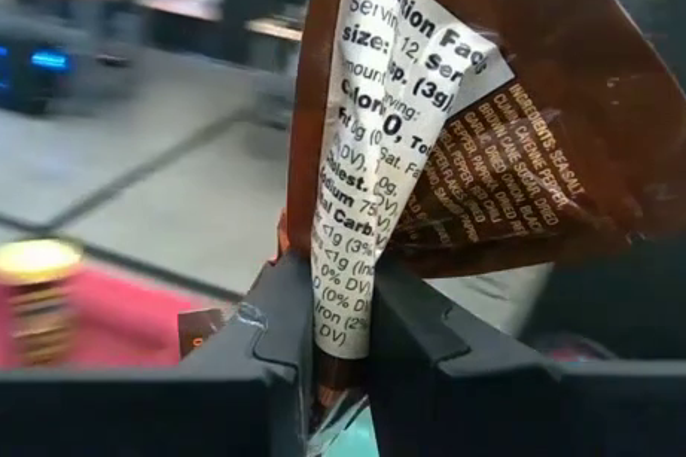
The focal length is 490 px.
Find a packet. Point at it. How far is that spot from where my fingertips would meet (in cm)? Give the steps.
Where the fingertips would meet: at (341, 270), depth ≈ 10.9 cm
Packet: at (503, 149), depth ≈ 9.1 cm
Forward = object depth − fingertip depth = 9.1 − 10.9 = -1.8 cm
Right of the fingertips ≈ 2.9 cm
Down from the fingertips ≈ -2.6 cm
Distance = √(forward² + right² + down²) = √((-1.8)² + 2.9² + (-2.6)²) = 4.3 cm
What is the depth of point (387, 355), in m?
0.076
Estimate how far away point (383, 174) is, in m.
0.081
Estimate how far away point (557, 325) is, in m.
1.470
